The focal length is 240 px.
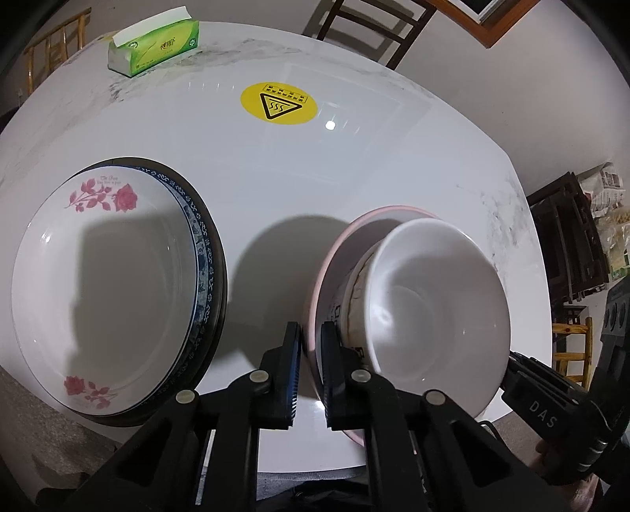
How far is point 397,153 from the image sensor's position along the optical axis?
11.39 inches

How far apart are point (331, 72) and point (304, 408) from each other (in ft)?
1.539

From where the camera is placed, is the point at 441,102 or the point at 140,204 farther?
the point at 441,102

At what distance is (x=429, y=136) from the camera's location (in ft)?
1.131

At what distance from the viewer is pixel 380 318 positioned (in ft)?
0.500

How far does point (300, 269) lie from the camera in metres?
0.196

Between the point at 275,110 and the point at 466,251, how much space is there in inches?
9.91

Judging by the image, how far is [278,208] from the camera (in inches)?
8.08

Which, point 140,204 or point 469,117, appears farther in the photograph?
point 469,117

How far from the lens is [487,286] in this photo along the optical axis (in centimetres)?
14.0

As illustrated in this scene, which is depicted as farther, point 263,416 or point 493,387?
point 493,387

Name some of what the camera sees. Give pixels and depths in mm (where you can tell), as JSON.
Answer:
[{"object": "white bowl", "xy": [437, 315], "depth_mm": 158}, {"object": "pink bowl", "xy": [327, 276]}, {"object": "tissue box", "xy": [154, 47]}, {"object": "yellow sticker", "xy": [278, 103], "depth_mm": 248}, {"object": "table", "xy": [276, 177], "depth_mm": 214}]

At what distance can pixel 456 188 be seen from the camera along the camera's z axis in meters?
0.320

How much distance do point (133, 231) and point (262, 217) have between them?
109 millimetres

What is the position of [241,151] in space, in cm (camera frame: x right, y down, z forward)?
(-7.0, -11.4, 21.1)

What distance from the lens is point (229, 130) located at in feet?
0.699

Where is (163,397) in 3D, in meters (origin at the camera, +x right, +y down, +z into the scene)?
(-0.086, 0.074, 0.104)
